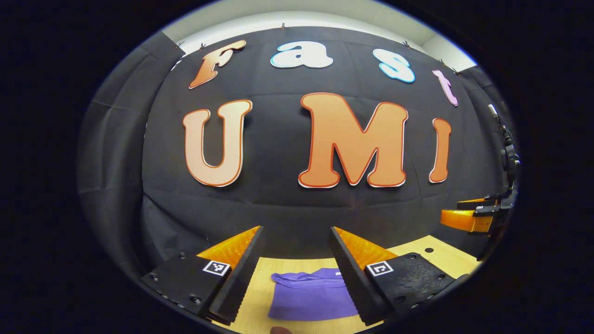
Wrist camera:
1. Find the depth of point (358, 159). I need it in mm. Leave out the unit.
422
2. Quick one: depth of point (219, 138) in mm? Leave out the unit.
457
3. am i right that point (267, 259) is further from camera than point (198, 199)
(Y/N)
Y
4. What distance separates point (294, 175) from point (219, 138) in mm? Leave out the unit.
297
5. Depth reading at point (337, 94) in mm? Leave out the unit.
410
